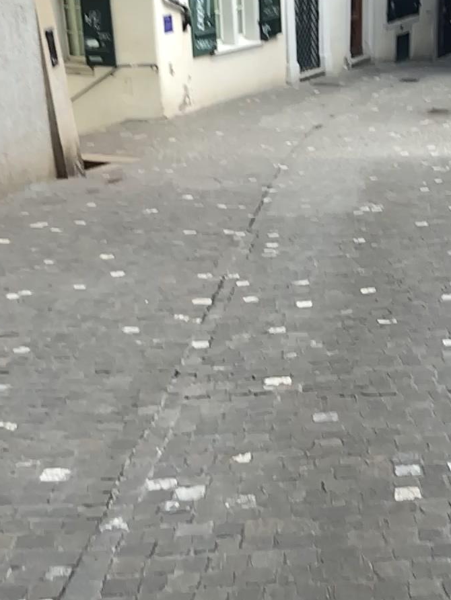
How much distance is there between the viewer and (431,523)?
129 inches

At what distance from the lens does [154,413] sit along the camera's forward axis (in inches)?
176

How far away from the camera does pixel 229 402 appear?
14.8ft

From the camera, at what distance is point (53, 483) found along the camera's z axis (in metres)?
3.79

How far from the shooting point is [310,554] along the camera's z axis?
123 inches
